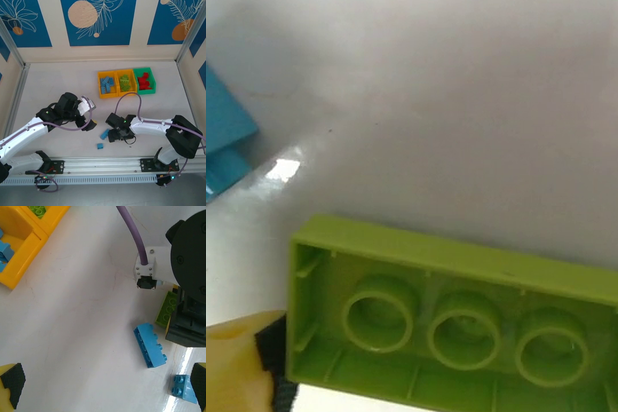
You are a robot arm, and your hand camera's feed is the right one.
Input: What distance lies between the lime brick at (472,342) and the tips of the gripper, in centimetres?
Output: 1.0
